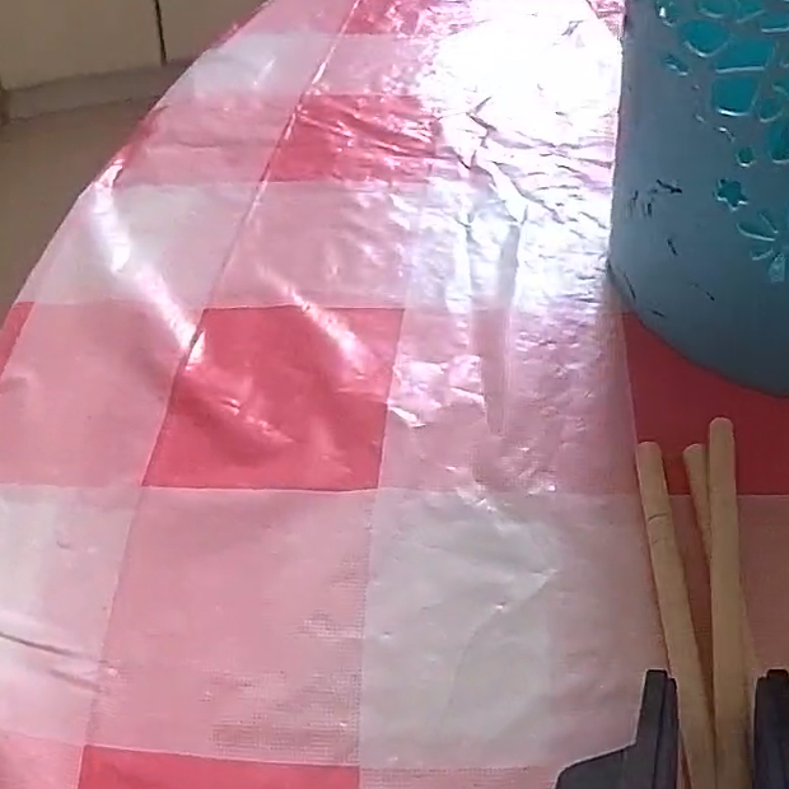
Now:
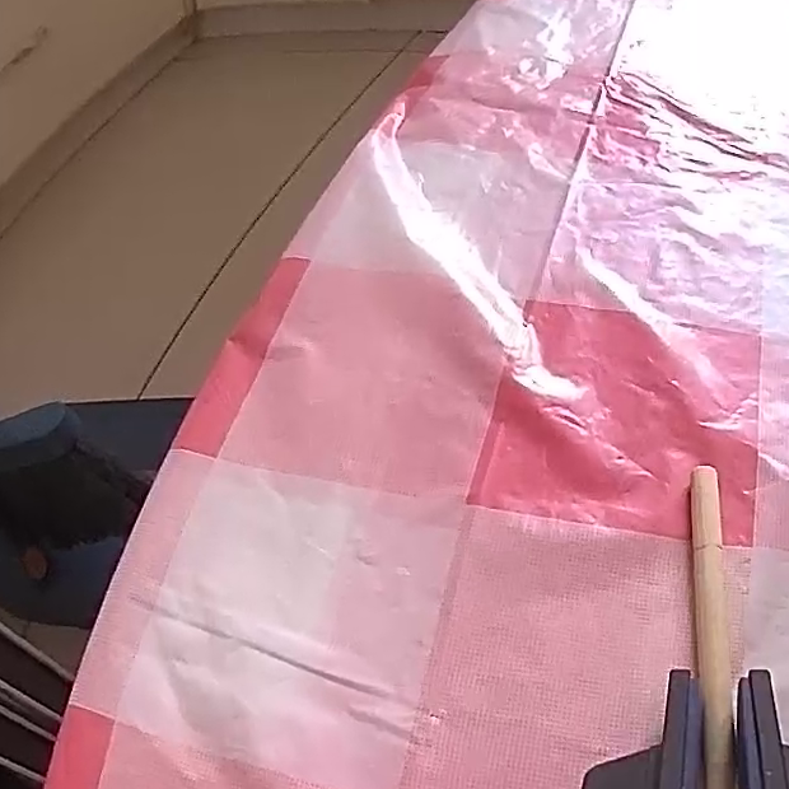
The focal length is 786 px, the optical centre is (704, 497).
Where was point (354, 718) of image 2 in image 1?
[54, 677]
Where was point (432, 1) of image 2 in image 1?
hidden
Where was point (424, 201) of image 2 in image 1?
[128, 238]
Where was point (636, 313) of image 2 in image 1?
[295, 305]
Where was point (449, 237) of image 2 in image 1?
[145, 265]
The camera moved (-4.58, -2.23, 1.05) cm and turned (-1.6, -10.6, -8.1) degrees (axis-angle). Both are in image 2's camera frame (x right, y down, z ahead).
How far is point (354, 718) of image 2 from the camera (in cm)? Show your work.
Match in image 1: (54, 677)
Lens distortion: too large to triangulate
Estimated depth ≈ 11.9 cm
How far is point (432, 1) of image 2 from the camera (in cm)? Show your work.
Match in image 1: hidden, so can't triangulate
Estimated depth ≈ 98.5 cm
